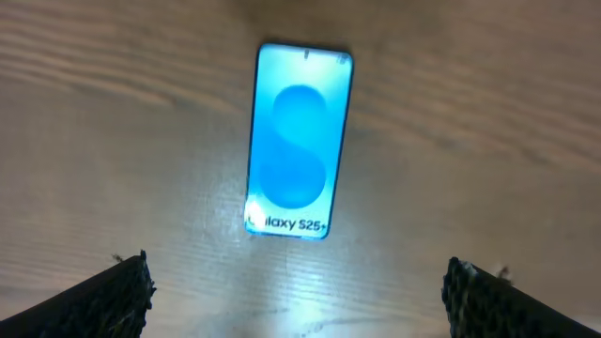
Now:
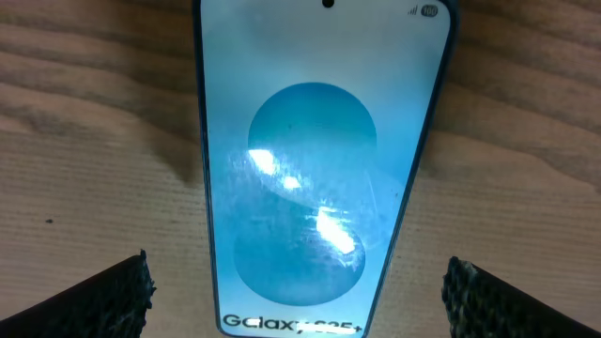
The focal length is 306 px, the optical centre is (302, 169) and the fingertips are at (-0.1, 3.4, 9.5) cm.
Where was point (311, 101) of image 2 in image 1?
[298, 94]
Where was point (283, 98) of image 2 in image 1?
[287, 93]
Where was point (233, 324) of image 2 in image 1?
[253, 223]
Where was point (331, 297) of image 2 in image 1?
[308, 202]
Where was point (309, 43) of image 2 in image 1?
[298, 71]
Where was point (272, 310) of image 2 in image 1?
[276, 212]
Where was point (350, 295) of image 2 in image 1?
[318, 202]
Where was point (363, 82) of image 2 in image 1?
[319, 87]
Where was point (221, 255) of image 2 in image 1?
[253, 171]
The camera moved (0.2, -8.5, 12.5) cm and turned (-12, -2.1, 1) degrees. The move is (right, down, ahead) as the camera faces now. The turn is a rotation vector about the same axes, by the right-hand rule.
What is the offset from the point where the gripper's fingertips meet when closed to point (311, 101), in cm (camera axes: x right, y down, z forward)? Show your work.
Match in image 1: (298, 94)
Lens distortion: small
Without the rotation = (298, 94) rotated by (12, 2.1, -1) degrees = (307, 21)
Parallax in y = 21 - 101 = -80 px
Pixels from centre = 21 - 169 = -148 px
Depth = (focal length * move down - pixels from centre * move ahead) / parallax = (306 * (-8.5) - (-148) * 12.5) / (-80) = (-2601 - (-1850)) / (-80) = -751 / (-80) = 9.4 cm
Right of the camera = (x - centre x) * depth / focal length = (311 - 302) * 9.4 / 306 = 0.3 cm
Down from the camera = (y - centre y) * depth / focal length = (101 - 169) * 9.4 / 306 = -2.1 cm
From the fingertips = (right, down, depth) - fingertips = (0.3, -2.1, 9.4) - (-0.1, 3.4, 9.5) = (0.4, -5.5, -0.1) cm
Between the fingers? no
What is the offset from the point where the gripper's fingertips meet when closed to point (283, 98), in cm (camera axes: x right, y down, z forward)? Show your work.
Match in image 1: (287, 93)
Lens distortion: small
Without the rotation = (287, 93) rotated by (12, 2.1, -1) degrees = (296, 20)
Parallax in y = 20 - 98 = -78 px
Pixels from centre = 20 - 169 = -149 px
Depth = (focal length * move down - pixels from centre * move ahead) / parallax = (306 * (-8.5) - (-149) * 12.5) / (-78) = (-2601 - (-1862.5)) / (-78) = -738.5 / (-78) = 9.5 cm
Right of the camera = (x - centre x) * depth / focal length = (283 - 302) * 9.5 / 306 = -0.6 cm
Down from the camera = (y - centre y) * depth / focal length = (98 - 169) * 9.5 / 306 = -2.2 cm
From the fingertips = (right, down, depth) - fingertips = (-0.6, -2.2, 9.5) - (-0.1, 3.4, 9.5) = (-0.5, -5.6, 0.0) cm
Between the fingers? no
